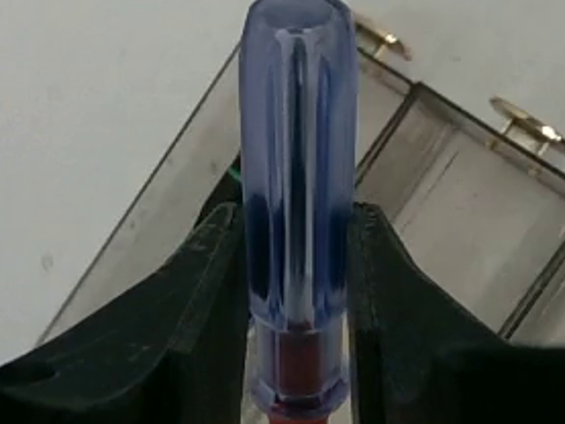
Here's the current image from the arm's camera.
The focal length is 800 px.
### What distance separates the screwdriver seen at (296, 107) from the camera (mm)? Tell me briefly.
About 125 millimeters.

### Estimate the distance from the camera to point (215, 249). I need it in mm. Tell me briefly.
About 120 millimeters.

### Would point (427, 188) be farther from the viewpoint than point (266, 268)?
Yes

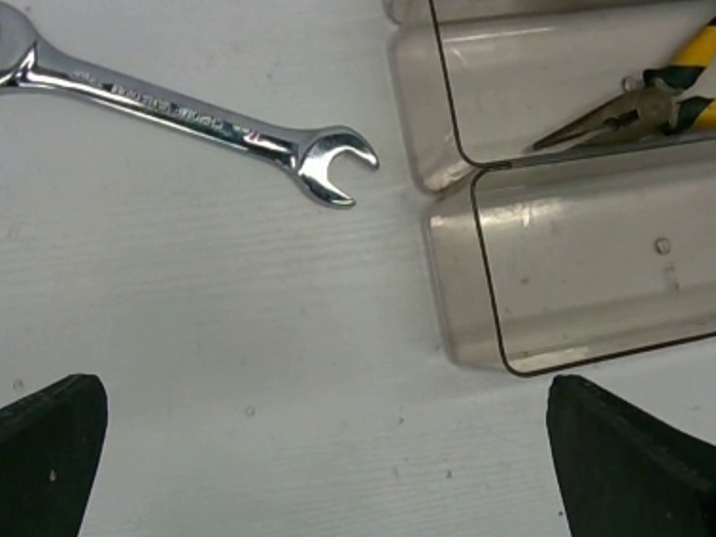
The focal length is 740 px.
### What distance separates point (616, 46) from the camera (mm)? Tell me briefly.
About 354 millimeters.

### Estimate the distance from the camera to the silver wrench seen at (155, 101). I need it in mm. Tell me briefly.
About 309 millimeters.

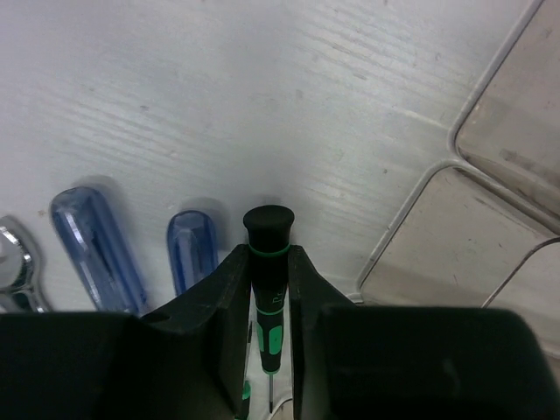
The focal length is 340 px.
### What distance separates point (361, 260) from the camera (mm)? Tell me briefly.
About 162 millimeters.

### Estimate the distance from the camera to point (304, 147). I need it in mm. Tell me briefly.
About 135 millimeters.

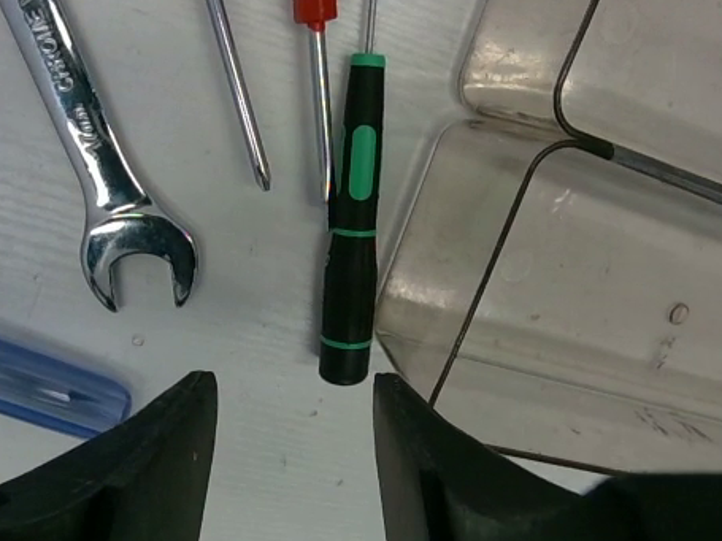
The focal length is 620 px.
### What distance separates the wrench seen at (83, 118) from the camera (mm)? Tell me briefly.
About 166 millimeters.

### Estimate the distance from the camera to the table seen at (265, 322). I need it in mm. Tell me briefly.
About 199 millimeters.

